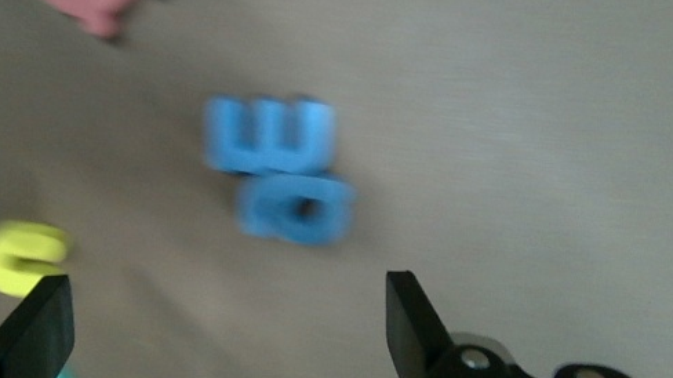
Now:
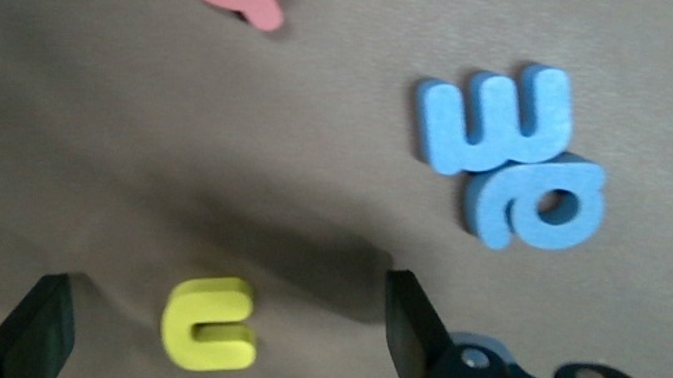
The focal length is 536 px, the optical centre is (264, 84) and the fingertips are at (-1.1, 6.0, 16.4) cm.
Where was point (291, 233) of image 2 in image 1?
[104, 199]
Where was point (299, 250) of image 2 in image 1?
[109, 214]
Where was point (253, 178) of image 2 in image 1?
[78, 150]
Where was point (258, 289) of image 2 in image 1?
[74, 240]
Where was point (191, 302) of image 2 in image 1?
[16, 240]
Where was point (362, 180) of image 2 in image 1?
[161, 164]
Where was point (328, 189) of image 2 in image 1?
[134, 168]
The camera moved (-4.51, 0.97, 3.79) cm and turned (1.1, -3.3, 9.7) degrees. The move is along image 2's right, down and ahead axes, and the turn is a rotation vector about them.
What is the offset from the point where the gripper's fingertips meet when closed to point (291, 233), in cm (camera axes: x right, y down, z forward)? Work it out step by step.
Match in image 1: (104, 199)
Lens distortion: small
Corrected for the turn = (104, 199) rotated by (-1.1, 3.3, -9.7) degrees = (158, 231)
Disparity in x = 158 - 291 = -133 px
Pixels from centre = 158 - 264 = -106 px
Depth = (focal length * move right - pixels from centre * move ahead) / disparity = (536 * (-4.51) - (-106) * 3.79) / (-133) = (-2417.36 - (-401.74)) / (-133) = -2015.62 / (-133) = 15.2 cm
Right of the camera = (x - centre x) * depth / focal length = (291 - 264) * 15.2 / 536 = 0.8 cm
Down from the camera = (y - centre y) * depth / focal length = (233 - 84) * 15.2 / 536 = 4.2 cm
From the fingertips = (right, down, depth) - fingertips = (0.8, 4.2, 15.2) - (-1.1, 6.0, 16.4) = (1.9, -1.8, -1.2) cm
Between the fingers? no
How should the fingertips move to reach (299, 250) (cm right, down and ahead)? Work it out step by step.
Match in image 1: (109, 214)
Lens distortion: small
Corrected for the turn = (109, 214) rotated by (-1.1, 3.3, -9.7) degrees = (166, 245)
Disparity in x = 166 - 299 = -133 px
Pixels from centre = 166 - 264 = -98 px
Depth = (focal length * move right - pixels from centre * move ahead) / disparity = (536 * (-4.51) - (-98) * 3.79) / (-133) = (-2417.36 - (-371.42)) / (-133) = -2045.94 / (-133) = 15.4 cm
Right of the camera = (x - centre x) * depth / focal length = (299 - 264) * 15.4 / 536 = 1.0 cm
Down from the camera = (y - centre y) * depth / focal length = (250 - 84) * 15.4 / 536 = 4.8 cm
From the fingertips = (right, down, depth) - fingertips = (1.0, 4.8, 15.4) - (-1.1, 6.0, 16.4) = (2.1, -1.2, -1.0) cm
Between the fingers? maybe
